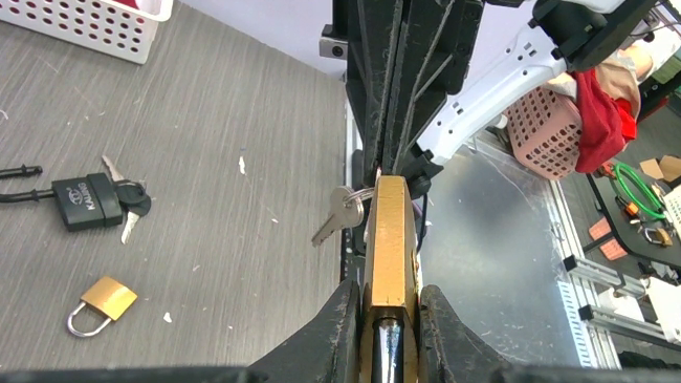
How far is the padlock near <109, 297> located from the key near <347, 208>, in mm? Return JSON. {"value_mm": 325}
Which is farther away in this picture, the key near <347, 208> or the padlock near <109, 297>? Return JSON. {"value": "padlock"}
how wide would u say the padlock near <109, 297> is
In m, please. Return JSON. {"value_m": 0.034}
